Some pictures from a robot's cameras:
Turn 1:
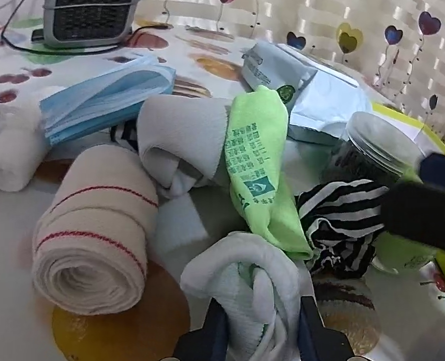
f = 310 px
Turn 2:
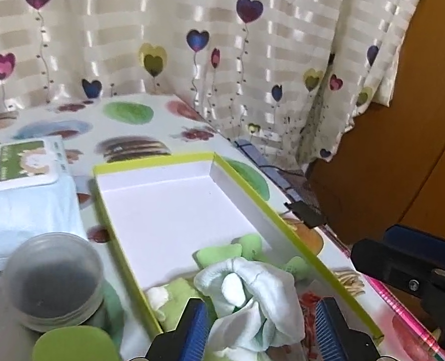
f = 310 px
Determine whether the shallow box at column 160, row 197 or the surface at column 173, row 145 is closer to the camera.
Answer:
shallow box at column 160, row 197
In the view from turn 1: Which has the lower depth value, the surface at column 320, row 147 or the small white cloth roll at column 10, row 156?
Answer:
small white cloth roll at column 10, row 156
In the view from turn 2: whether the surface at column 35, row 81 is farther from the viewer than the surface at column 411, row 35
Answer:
no
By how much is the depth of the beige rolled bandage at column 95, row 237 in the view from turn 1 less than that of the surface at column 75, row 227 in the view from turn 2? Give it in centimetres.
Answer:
12.5
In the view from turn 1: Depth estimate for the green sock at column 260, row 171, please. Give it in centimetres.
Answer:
15.2
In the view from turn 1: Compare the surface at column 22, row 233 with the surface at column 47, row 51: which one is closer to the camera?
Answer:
surface at column 22, row 233
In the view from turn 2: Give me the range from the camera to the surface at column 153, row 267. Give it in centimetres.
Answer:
25.3
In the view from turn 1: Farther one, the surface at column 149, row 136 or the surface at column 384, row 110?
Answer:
surface at column 384, row 110
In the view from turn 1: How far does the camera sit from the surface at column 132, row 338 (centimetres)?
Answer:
11.6
